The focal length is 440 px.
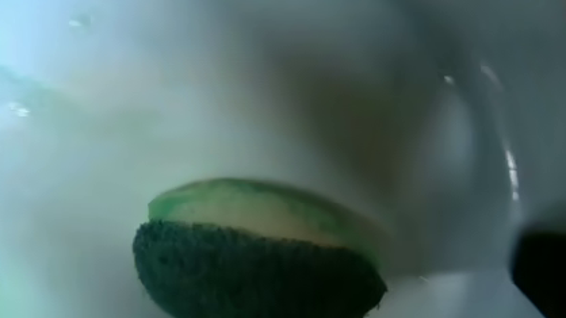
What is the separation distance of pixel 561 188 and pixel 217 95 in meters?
0.094

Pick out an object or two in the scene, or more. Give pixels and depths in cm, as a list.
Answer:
- green sponge (257,280): 7.0 cm

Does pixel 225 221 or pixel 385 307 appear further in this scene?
pixel 385 307

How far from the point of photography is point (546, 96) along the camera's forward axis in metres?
0.108

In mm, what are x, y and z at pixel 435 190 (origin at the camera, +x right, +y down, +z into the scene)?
(34, 7, 99)

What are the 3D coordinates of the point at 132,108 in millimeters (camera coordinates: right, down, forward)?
(-26, -9, 75)

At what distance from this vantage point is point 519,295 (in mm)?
116

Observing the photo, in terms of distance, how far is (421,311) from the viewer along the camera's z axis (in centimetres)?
10.8

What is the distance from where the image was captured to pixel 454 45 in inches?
3.64

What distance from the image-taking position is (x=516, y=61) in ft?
0.332

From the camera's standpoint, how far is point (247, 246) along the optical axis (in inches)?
2.76

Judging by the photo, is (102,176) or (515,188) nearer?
(102,176)

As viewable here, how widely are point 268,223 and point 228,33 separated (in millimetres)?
34

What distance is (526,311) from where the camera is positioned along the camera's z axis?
0.385 feet

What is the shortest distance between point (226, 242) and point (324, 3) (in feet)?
0.151

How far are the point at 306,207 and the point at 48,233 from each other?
0.157ft

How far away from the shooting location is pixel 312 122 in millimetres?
86

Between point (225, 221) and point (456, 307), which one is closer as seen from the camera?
point (225, 221)
